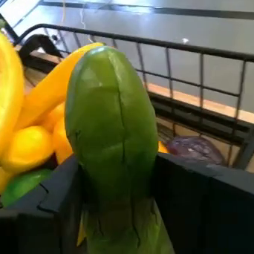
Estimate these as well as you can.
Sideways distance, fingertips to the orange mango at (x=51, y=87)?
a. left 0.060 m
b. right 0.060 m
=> a
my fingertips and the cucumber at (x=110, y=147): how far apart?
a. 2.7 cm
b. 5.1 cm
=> a
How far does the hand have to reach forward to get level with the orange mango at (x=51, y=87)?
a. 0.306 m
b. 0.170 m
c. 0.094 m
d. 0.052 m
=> b
